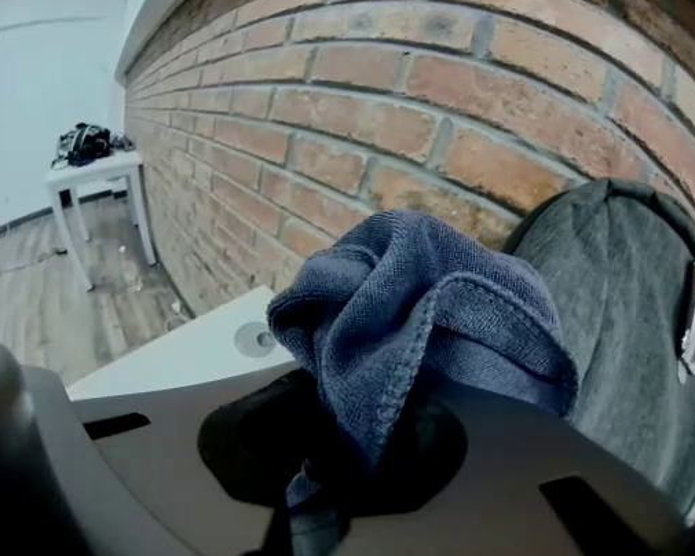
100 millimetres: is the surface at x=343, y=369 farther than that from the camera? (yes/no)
no
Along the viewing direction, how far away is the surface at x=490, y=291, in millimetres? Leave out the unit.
80
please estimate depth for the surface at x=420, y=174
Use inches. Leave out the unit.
7.0
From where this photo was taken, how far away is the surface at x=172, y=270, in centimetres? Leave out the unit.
94.1
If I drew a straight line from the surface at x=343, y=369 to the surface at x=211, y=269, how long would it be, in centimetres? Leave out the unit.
62.4
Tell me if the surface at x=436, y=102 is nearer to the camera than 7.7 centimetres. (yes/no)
no
